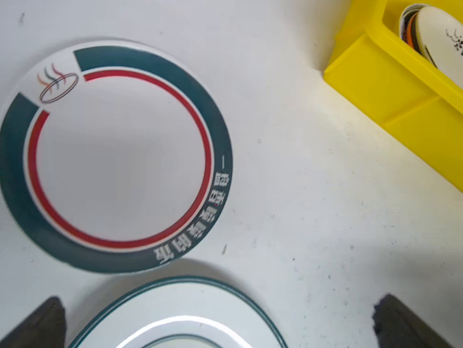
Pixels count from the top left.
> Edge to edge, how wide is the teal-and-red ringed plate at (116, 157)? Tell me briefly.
Probably around 0.175 m.
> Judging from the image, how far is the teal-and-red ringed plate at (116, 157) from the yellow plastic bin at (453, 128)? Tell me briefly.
0.355 m or so.
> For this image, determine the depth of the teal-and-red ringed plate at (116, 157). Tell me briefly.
Somewhere near 0.256 m.
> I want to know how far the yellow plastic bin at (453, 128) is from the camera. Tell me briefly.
0.349 m, roughly.
